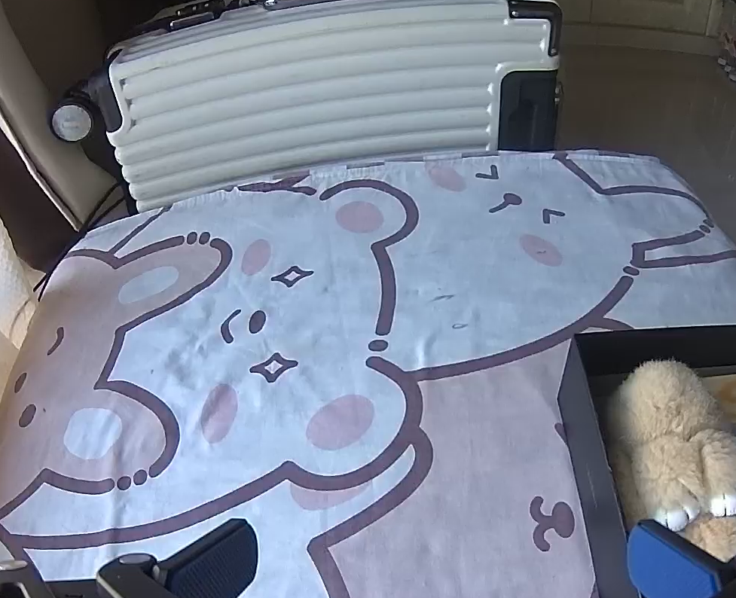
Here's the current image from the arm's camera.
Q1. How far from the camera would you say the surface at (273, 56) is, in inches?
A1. 20.4 in

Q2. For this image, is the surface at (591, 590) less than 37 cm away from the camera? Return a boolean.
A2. true

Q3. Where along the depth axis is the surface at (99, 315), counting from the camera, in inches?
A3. 20.4 in

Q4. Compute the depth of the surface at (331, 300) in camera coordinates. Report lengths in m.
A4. 0.476 m

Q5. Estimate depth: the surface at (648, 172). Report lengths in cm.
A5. 56.4 cm

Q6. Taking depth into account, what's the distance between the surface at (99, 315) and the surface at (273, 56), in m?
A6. 0.303 m

